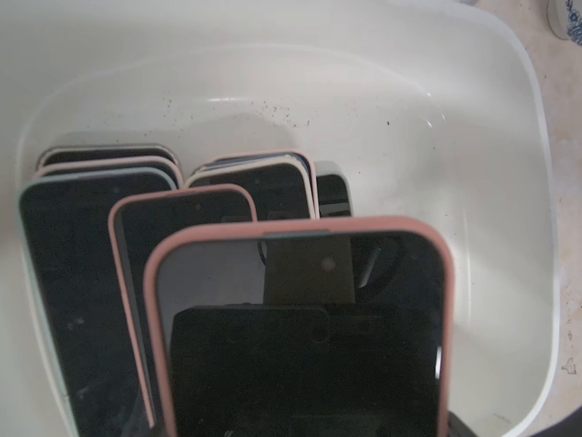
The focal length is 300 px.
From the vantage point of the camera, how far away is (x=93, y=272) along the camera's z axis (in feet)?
0.514

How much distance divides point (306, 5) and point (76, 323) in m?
0.196

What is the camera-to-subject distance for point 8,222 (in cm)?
17.4

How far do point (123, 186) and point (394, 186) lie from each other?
206mm

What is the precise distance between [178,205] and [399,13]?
6.41 inches

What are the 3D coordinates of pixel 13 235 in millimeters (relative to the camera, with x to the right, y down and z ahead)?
(-158, 10, 175)

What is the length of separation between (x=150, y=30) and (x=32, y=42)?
0.172 ft

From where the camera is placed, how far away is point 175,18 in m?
0.161

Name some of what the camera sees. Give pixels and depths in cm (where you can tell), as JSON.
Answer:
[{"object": "pink-cased phone", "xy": [302, 359]}, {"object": "storage box", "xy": [487, 175], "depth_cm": 25.3}]

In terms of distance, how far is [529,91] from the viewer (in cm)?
21.6

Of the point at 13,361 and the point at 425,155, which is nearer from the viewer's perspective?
the point at 13,361

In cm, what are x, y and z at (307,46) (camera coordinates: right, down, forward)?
(1.1, -9.9, 19.7)

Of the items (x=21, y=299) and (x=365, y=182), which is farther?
(x=365, y=182)

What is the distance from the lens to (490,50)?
21.2cm

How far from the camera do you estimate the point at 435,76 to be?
242 mm

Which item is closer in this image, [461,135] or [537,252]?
[537,252]

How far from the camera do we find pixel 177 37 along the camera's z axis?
0.173 m

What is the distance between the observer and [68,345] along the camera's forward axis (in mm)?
151
